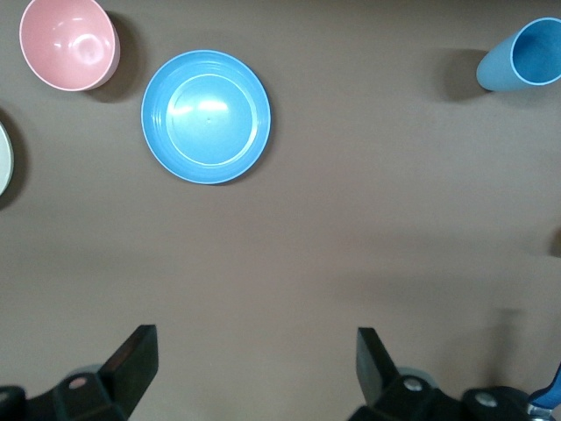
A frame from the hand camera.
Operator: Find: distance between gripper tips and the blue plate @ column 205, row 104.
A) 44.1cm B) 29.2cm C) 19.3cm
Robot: A) 44.1cm
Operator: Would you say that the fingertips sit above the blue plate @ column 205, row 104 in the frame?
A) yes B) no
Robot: B) no
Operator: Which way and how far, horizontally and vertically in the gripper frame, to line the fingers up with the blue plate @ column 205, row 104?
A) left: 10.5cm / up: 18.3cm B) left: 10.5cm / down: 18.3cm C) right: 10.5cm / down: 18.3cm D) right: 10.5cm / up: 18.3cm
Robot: A) left: 10.5cm / up: 18.3cm
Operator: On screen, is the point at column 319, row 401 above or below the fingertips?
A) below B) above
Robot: A) below
